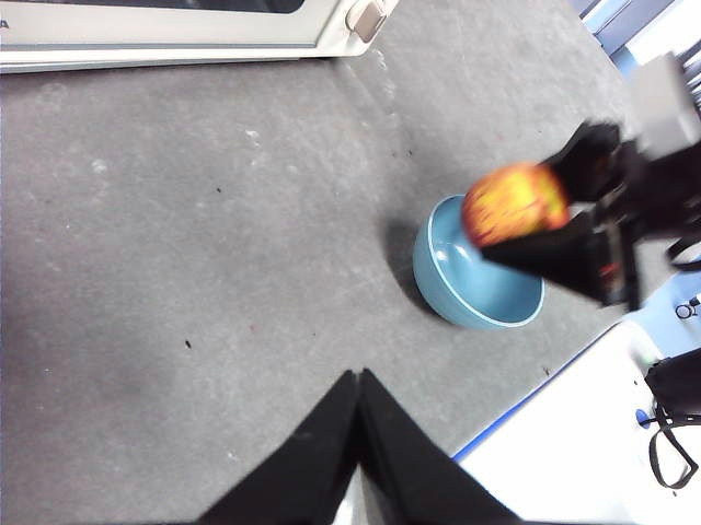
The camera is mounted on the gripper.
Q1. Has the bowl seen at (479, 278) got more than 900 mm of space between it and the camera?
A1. No.

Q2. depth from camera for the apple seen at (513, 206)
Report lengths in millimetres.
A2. 326

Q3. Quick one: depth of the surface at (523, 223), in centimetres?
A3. 32.6

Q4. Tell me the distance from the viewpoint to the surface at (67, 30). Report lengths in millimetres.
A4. 317

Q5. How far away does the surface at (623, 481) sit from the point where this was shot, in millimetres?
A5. 451

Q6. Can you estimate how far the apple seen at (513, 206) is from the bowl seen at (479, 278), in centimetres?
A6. 14.8

